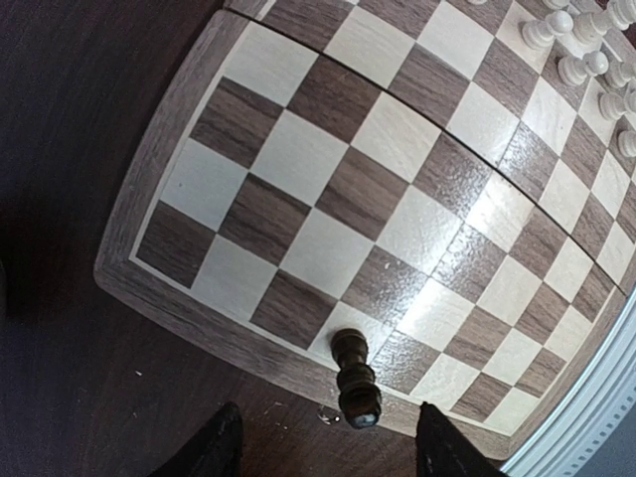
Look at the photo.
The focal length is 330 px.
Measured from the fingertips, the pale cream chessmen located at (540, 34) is 19 centimetres away.
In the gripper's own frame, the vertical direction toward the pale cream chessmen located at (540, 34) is up.
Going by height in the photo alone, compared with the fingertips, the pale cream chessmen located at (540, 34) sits higher.
